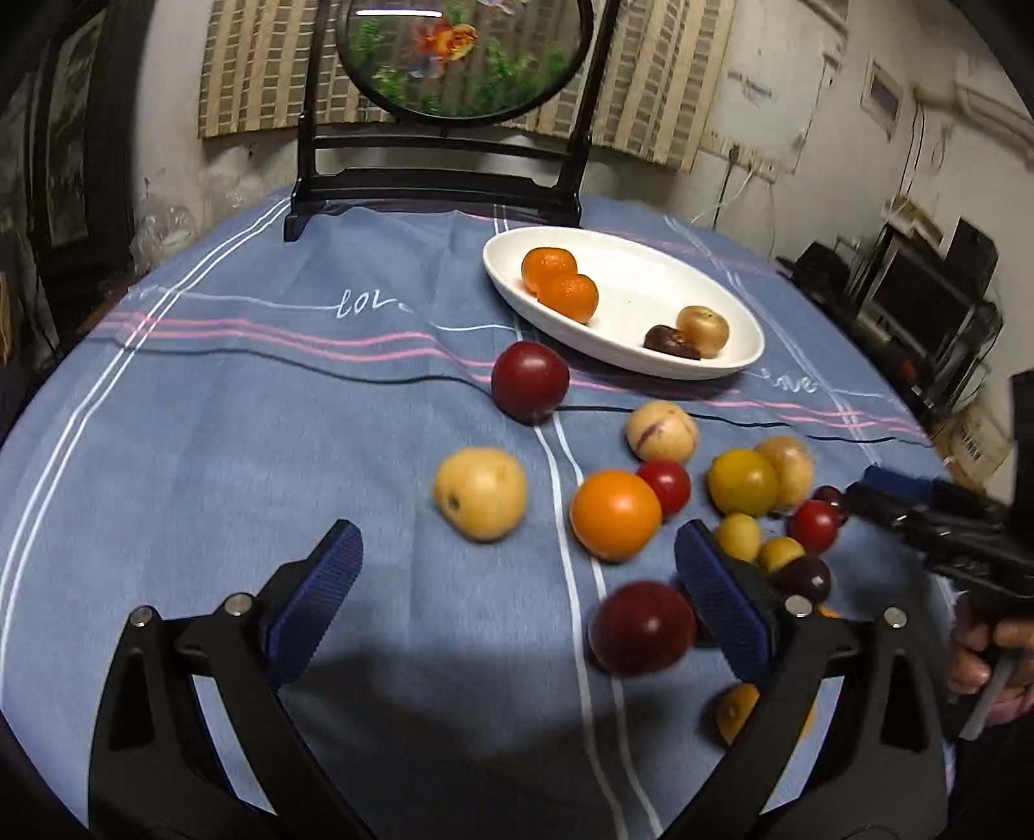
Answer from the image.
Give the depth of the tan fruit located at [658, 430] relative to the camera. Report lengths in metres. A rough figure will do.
0.20 m.

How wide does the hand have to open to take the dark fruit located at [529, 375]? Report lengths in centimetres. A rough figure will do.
4 cm.

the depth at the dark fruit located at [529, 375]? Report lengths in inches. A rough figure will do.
8 in.

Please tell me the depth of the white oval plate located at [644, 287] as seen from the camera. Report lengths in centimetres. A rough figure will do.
39 cm.

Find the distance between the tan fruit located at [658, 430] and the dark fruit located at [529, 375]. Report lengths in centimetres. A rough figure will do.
7 cm.

